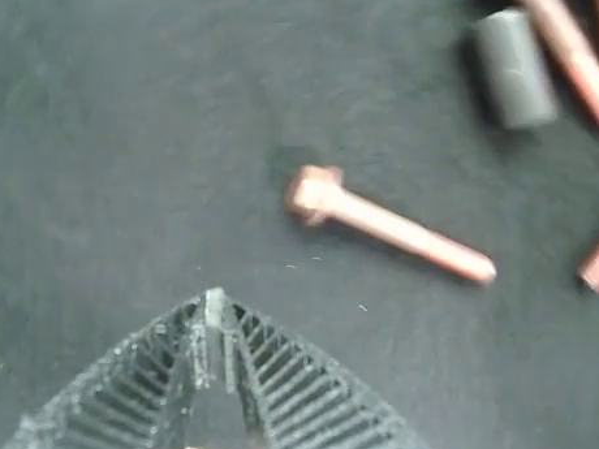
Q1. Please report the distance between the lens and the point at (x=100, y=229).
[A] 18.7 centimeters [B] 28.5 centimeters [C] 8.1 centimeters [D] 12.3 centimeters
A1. [A] 18.7 centimeters

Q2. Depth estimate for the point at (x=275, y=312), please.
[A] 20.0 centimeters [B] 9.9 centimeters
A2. [A] 20.0 centimeters

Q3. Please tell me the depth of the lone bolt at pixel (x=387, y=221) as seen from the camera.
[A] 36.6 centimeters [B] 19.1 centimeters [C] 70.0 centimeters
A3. [B] 19.1 centimeters

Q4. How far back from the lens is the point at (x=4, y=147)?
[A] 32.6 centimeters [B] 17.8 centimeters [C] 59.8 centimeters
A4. [B] 17.8 centimeters

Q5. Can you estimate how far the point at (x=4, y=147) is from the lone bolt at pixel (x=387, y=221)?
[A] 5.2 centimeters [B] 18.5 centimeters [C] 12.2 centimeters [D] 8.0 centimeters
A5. [C] 12.2 centimeters

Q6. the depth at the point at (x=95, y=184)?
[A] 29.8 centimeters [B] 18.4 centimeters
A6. [B] 18.4 centimeters

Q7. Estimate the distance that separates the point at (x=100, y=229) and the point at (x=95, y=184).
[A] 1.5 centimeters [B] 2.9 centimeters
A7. [A] 1.5 centimeters

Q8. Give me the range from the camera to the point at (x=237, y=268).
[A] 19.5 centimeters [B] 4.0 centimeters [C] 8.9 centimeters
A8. [A] 19.5 centimeters

